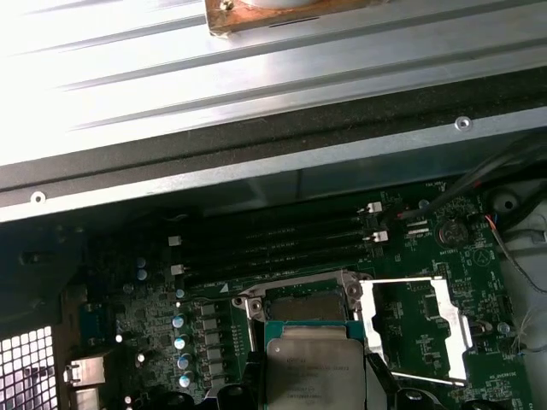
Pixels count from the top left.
distance from the dark square socket at pixel 304,304 to point 466,137 is roughly 17.0 centimetres
distance from point 381,177 to point 88,179 is roughly 16.8 centimetres
distance from point 30,370 to point 105,169 is roughly 16.3 centimetres
distance from point 395,277 to point 316,84 is roughly 16.9 centimetres
The dark square socket at pixel 304,304 is more remote from the camera than point 88,179 by 13.2 centimetres.
The distance from the camera to point 466,137 is 10.4 centimetres.
